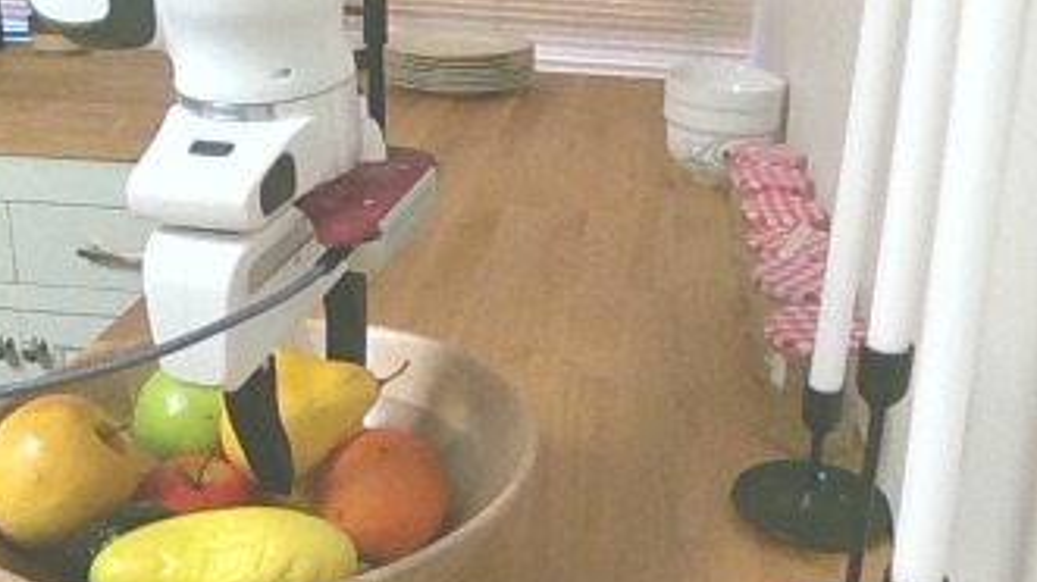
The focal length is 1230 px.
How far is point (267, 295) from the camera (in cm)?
59.7
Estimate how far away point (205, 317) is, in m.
0.553
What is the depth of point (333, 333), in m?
0.714
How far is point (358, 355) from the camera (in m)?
0.722
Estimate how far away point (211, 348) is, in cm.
55.8
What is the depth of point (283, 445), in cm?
64.5
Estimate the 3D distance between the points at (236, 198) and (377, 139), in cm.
16.5
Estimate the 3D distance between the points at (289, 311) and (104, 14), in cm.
16.8
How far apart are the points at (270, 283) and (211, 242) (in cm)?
5.5
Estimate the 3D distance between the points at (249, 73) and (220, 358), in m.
0.131
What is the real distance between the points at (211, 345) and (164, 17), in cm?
15.5
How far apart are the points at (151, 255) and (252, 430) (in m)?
0.125
